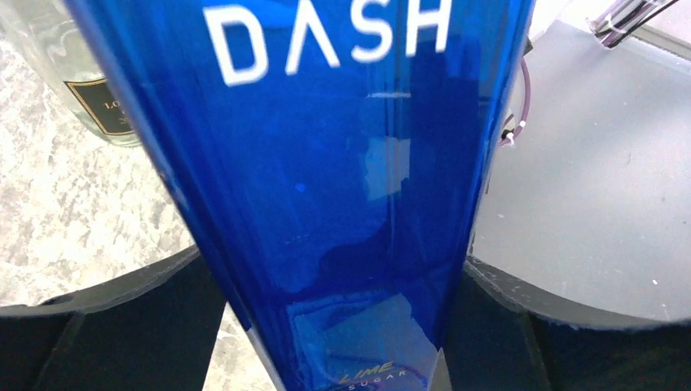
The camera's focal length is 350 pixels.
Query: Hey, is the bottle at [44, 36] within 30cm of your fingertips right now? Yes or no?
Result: Yes.
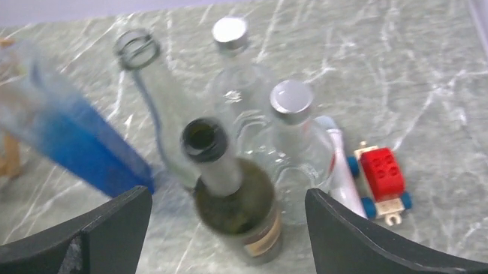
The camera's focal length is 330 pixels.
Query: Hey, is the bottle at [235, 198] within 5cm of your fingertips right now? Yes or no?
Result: No.
